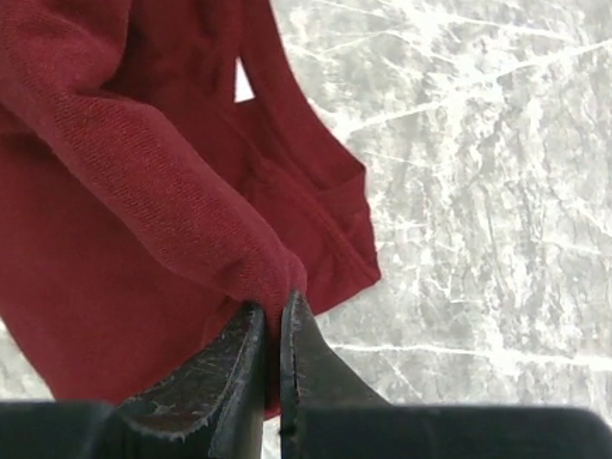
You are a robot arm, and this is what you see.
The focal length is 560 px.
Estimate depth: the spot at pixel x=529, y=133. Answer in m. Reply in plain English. Seen from the camera, the spot at pixel x=529, y=133 lies at a depth of 0.342 m.
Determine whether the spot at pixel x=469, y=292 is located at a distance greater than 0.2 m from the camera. yep
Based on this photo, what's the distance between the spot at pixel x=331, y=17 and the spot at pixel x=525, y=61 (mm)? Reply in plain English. The spot at pixel x=331, y=17 and the spot at pixel x=525, y=61 are 124 mm apart.
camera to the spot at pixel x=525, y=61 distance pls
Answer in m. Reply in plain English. Relative to the camera, the spot at pixel x=525, y=61 sits at a depth of 0.337 m.
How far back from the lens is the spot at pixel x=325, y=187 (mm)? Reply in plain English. Looking through the camera, the spot at pixel x=325, y=187 is about 304 mm away.
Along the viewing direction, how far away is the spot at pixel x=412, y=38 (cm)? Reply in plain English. From the viewpoint of this photo, the spot at pixel x=412, y=38 is 31.8 cm away.
